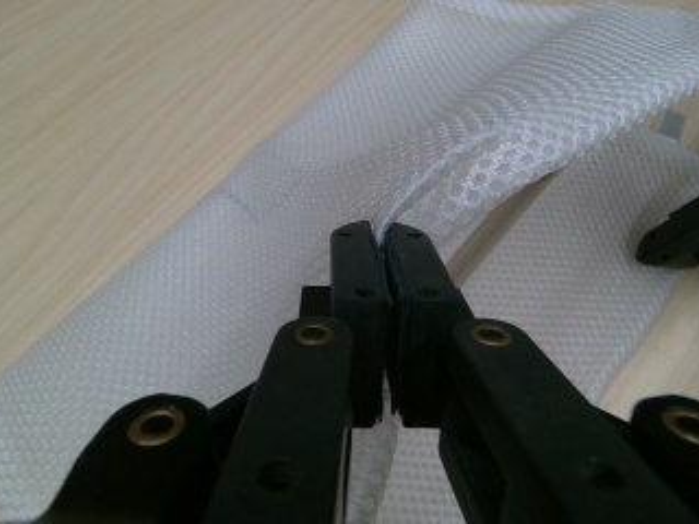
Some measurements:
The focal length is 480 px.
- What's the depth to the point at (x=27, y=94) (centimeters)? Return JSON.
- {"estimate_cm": 27.7}
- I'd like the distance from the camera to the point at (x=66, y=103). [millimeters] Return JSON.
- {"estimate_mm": 274}
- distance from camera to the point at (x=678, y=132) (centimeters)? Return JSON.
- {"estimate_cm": 25.6}
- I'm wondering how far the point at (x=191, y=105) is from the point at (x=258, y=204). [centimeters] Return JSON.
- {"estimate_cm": 8.2}
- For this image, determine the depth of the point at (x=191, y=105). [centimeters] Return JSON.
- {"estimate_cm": 27.1}
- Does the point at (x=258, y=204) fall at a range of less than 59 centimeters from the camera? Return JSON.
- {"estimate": true}
